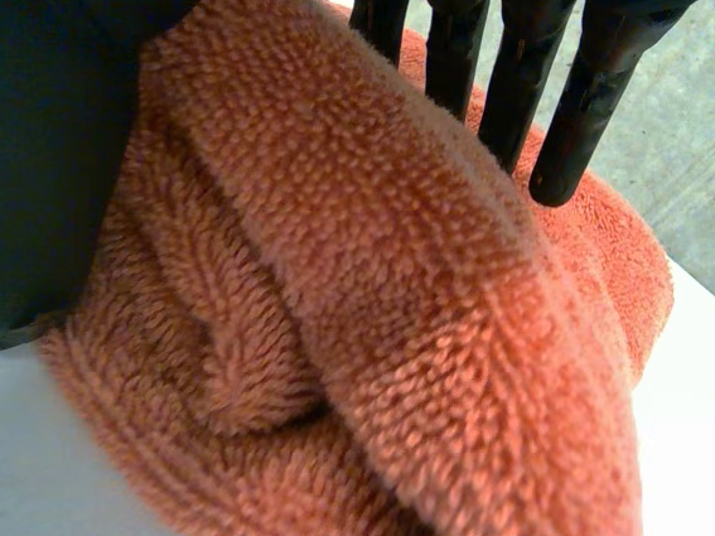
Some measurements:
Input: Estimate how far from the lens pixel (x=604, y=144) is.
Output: Looks like 24.0 inches.
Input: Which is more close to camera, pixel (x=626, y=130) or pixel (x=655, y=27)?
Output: Pixel (x=655, y=27).
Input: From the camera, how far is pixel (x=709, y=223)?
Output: It's 21.4 inches away.
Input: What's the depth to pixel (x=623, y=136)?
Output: The camera is 23.4 inches from pixel (x=623, y=136).
